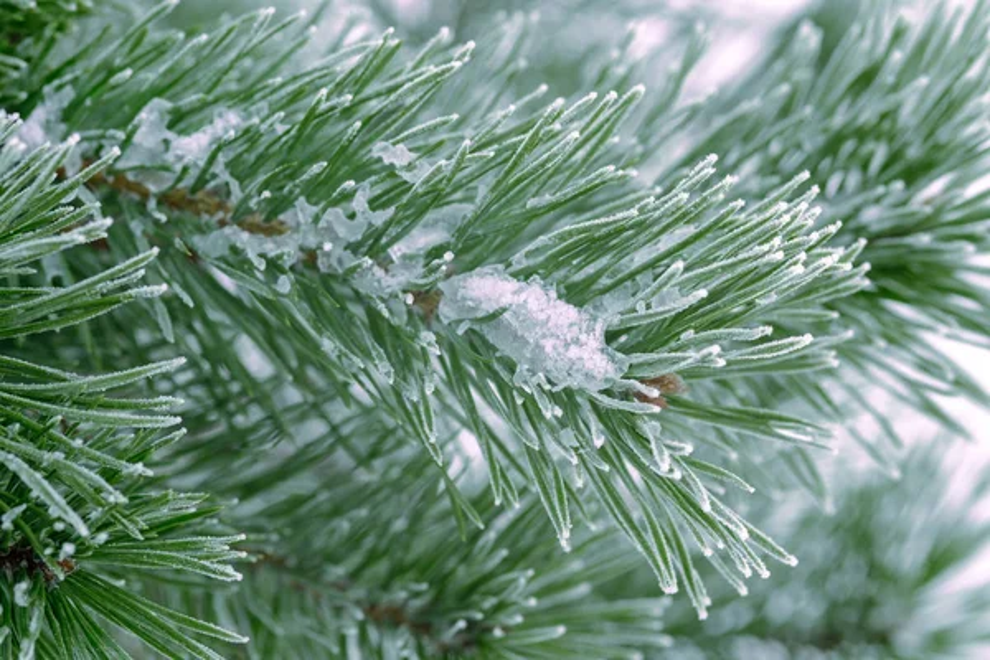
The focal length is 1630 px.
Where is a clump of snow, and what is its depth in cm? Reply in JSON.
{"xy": [535, 327], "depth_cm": 34.4}
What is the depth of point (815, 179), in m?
0.446
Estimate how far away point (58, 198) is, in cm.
31.9
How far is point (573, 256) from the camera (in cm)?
35.0
